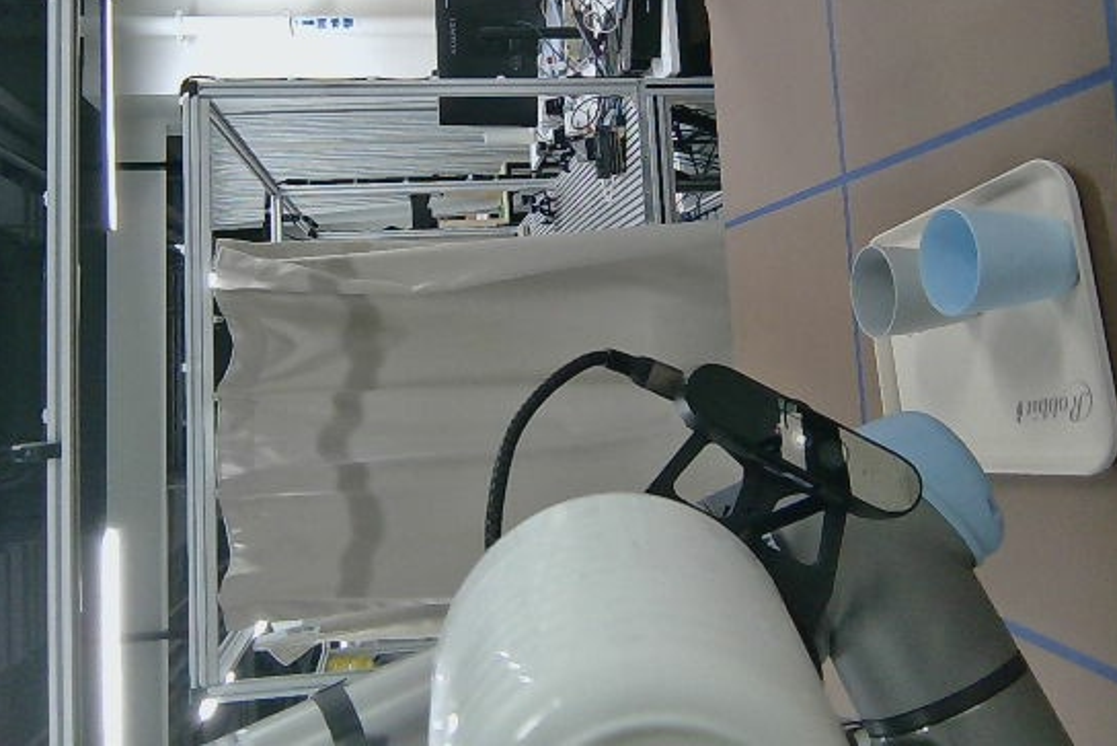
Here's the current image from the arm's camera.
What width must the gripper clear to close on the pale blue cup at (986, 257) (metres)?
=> About 0.068 metres across.
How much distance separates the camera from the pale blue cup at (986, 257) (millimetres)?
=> I'd estimate 633 millimetres.
